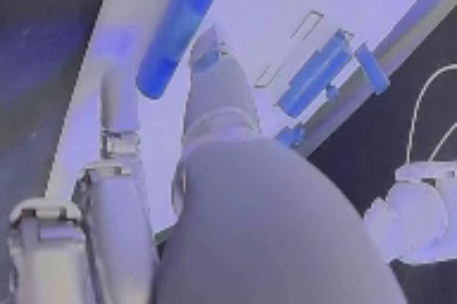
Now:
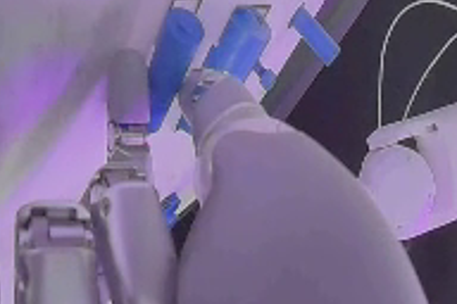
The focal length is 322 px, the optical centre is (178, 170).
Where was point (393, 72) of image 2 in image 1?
[423, 125]
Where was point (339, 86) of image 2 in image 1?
[371, 126]
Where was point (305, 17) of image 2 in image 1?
[365, 51]
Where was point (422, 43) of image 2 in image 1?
[452, 104]
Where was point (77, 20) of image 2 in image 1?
[259, 0]
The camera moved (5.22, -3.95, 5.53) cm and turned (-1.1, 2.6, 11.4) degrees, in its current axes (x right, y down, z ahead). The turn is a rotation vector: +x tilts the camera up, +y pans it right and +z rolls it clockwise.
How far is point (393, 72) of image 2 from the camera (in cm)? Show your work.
Match in image 1: (423, 125)
Lens distortion: too large to triangulate
Estimated depth ≈ 63.5 cm
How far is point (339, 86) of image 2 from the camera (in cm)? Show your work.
Match in image 1: (371, 126)
Lens distortion: too large to triangulate
Estimated depth ≈ 72.1 cm
